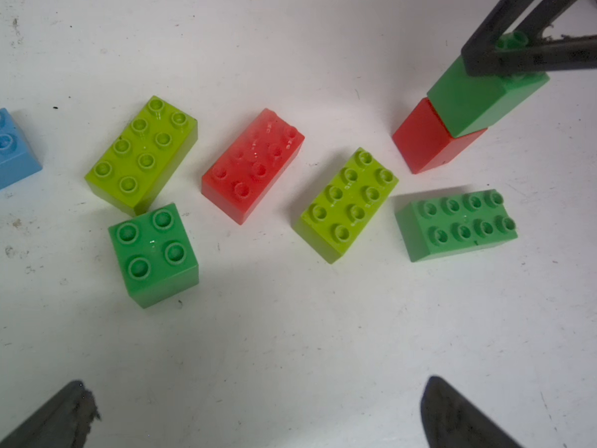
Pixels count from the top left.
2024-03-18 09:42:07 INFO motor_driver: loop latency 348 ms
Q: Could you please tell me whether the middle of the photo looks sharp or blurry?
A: Fairly sharp
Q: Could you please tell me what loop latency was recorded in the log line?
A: The recorded loop latency was 348 ms.
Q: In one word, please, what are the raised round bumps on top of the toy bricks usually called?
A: Studs
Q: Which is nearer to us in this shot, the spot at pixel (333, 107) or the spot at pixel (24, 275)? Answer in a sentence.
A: For the spot at pixel (333, 107) versus the spot at pixel (24, 275), closer to the camera is the spot at pixel (24, 275).
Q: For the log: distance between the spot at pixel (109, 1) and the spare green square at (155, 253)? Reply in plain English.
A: Straight-line distance, the spot at pixel (109, 1) to the spare green square at (155, 253): 20.5 cm.
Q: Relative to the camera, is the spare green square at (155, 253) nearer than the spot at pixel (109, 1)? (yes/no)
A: Yes
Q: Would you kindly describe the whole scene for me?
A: Several toy building bricks in green, lime, red and blue are scattered on a scuffed, pale surface. At the upper right, a dark gripper-like object is at a green brick that sits on or over a red one. Two dark, blurry tips also show along the bottom edge.
